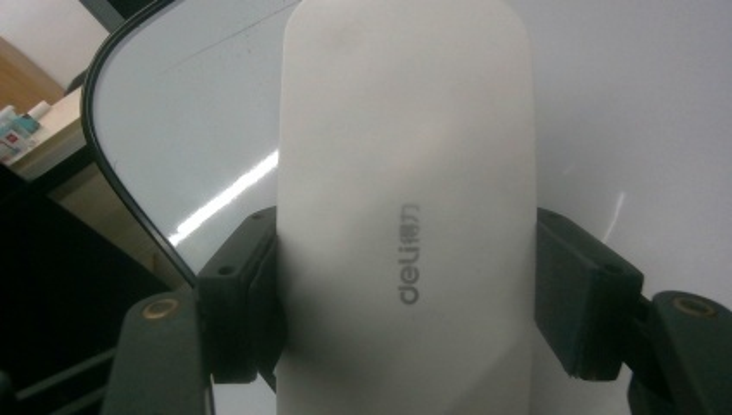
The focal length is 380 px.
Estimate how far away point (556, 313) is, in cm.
7.7
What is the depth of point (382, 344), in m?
0.084
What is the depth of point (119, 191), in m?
0.110
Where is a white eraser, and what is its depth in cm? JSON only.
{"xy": [408, 185], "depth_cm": 8.6}
